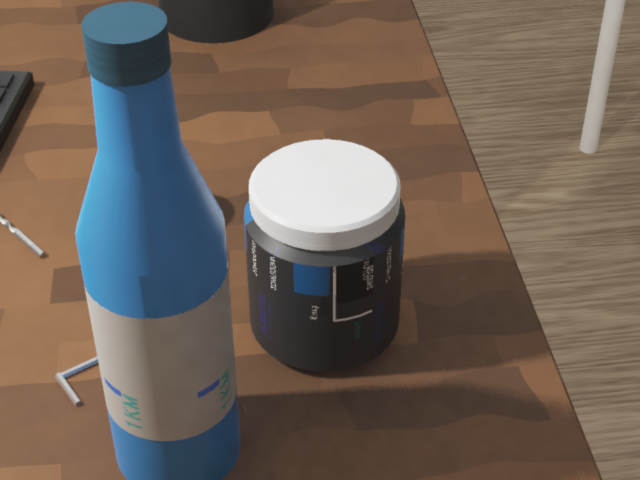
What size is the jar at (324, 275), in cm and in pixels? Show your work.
True size ≈ 11.7 cm
Opposite edges: (324, 140), (324, 370)
Apparent size = 370 − 140 = 230 px
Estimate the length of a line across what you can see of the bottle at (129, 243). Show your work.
True size ≈ 5.8 cm
Opposite edges: (78, 248), (225, 236)
Apparent size = √((225 − 78)² + (248 − 236)²) = 147 px
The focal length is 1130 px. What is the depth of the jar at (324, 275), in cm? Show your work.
Distance = focal length × true size / apparent size = 1130 × 11.7 / 230 = 57.5 cm
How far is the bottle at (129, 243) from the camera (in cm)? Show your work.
Distance = focal length × true size / apparent size = 1130 × 5.8 / 147 = 44.6 cm
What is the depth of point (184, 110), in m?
0.769
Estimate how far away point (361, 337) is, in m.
0.566
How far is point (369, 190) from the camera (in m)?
0.541
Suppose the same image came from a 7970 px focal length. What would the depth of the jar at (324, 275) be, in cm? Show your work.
Distance = focal length × true size / apparent size = 7970 × 11.7 / 230 = 405.4 cm
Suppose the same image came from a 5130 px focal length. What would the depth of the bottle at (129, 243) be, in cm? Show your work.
Distance = focal length × true size / apparent size = 5130 × 5.8 / 147 = 202.4 cm
